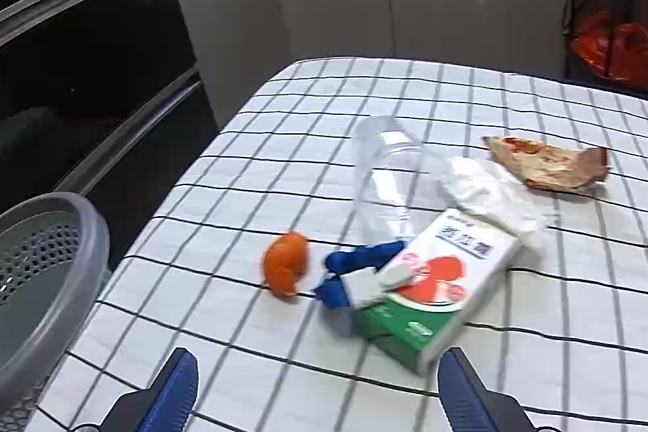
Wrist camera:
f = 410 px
**Okay, and how long is the orange peel in cm? A rough figure will do.**
roughly 5 cm

**Would the orange peel go between two walls 1.2 cm apart? (yes/no)**
no

**The brown wrapper is how far from the camera in cm? A rough figure will do.**
roughly 29 cm

**Checking: how far is the brown wrapper at [551, 160] from the checked table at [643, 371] in cm? A rough figure will do.**
roughly 19 cm

